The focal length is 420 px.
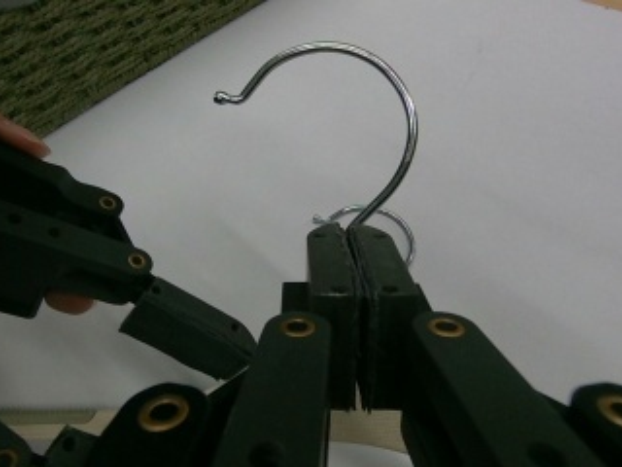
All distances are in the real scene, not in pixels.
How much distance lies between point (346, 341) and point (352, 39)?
0.28 metres

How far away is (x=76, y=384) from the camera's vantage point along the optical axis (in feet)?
0.59

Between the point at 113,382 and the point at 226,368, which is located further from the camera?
the point at 113,382

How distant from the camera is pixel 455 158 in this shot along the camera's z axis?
238mm

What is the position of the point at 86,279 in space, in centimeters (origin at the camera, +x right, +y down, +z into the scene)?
(-6.6, 1.3, 12.4)

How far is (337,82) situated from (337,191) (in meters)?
0.09

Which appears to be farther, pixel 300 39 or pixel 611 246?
pixel 300 39

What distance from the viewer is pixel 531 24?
0.30 meters

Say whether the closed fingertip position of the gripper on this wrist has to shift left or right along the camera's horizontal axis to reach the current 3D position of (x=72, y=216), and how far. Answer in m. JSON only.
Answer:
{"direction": "left", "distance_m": 0.080}

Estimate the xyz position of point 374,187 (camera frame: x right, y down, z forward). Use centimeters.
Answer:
(3.4, -2.5, 23.0)

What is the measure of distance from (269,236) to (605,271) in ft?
0.52

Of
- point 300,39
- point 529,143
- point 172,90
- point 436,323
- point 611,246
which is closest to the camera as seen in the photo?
point 436,323

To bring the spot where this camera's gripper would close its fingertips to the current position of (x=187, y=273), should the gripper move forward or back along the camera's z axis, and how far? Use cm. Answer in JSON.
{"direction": "forward", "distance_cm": 9.6}

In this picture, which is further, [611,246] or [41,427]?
[611,246]

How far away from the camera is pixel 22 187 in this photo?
108mm

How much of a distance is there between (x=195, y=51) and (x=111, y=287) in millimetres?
245

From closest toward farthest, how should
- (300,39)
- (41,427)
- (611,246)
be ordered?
(41,427) → (611,246) → (300,39)

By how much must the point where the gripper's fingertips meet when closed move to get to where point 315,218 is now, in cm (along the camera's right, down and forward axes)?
(-0.6, -1.4, 10.7)

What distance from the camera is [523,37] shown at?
29.6 centimetres

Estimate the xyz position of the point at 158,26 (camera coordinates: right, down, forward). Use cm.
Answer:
(-10.6, -14.4, 29.0)

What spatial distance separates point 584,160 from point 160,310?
22.9 centimetres

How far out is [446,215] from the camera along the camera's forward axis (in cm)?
21.7

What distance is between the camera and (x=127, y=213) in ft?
0.76

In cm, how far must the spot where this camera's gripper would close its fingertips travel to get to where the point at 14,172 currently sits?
9.1

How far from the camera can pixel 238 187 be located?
0.24 meters

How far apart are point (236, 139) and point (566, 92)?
20.6 centimetres

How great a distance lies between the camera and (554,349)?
0.17 meters
